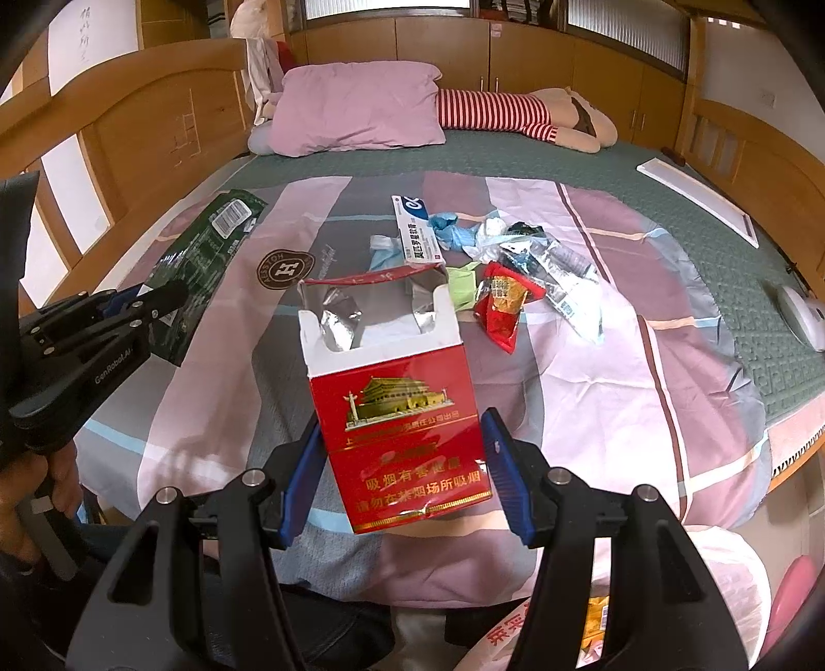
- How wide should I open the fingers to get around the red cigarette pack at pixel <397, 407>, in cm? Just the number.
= 5.4
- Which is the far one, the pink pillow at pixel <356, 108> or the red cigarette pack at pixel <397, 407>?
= pink pillow
